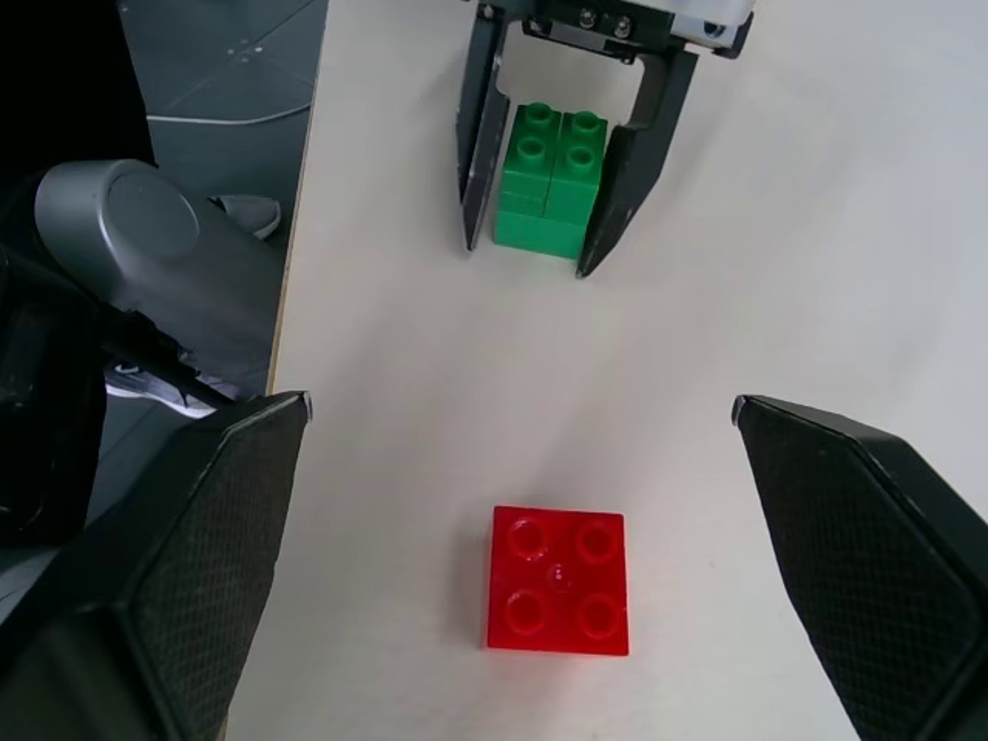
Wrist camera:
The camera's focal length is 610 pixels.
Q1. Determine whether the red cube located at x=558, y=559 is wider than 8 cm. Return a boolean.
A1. false

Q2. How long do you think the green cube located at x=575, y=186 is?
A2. 3.6 cm

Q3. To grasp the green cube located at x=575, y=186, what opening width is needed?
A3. 1.5 cm

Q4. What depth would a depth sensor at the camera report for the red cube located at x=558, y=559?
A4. 14.3 cm

